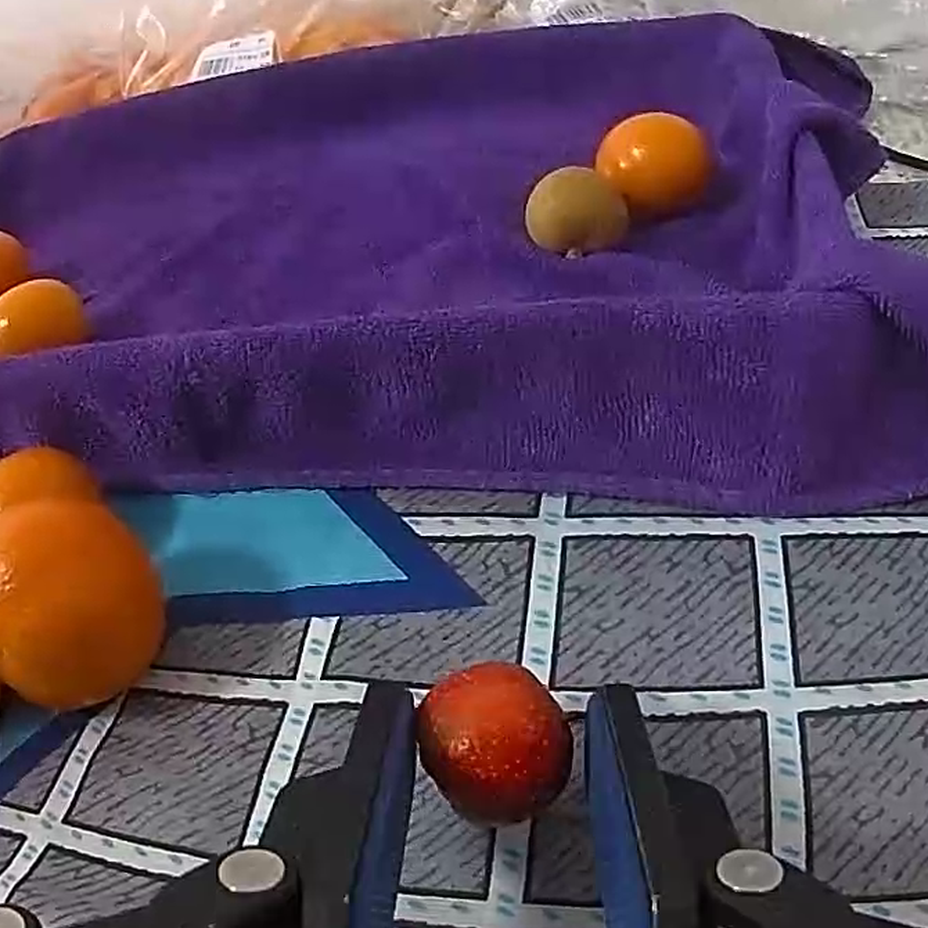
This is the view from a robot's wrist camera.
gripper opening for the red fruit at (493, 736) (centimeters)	2
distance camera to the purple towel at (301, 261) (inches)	10
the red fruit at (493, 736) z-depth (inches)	4
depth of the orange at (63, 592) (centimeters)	14
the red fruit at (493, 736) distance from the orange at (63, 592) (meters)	0.08
